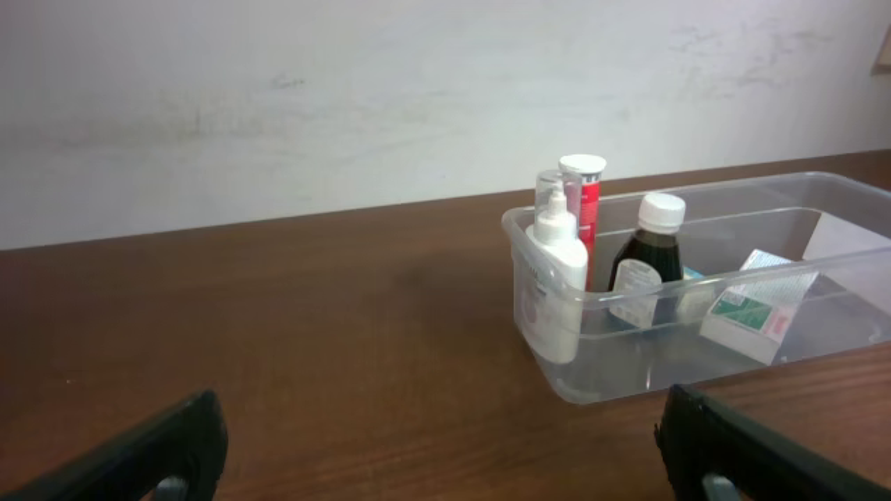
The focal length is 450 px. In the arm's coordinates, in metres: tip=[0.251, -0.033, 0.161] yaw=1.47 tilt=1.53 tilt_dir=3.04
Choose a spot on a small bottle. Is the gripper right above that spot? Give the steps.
Small bottle: at (648, 266)
Going straight down, the gripper lands: below the picture
Gap right in the picture ≈ 0.148 m
Gap up in the picture ≈ 0.221 m
Picture right, in the arm's axes = (cos(yaw), sin(yaw)) = (cos(1.47), sin(1.47)) = (0.101, 0.995)
Picture up, in the arm's axes = (-sin(yaw), cos(yaw)) = (-0.995, 0.101)
Move = gap right × picture right + gap up × picture up = 0.148 × (0.101, 0.995) + 0.221 × (-0.995, 0.101) = (-0.205, 0.170) m
Target = tip + move = (0.251, -0.033) + (-0.205, 0.170) = (0.046, 0.137) m
Length of the move = √((-0.205)² + 0.170²) = 0.266 m
Lined up (within 0.02 m)? 0.266 ≥ 0.02, so no
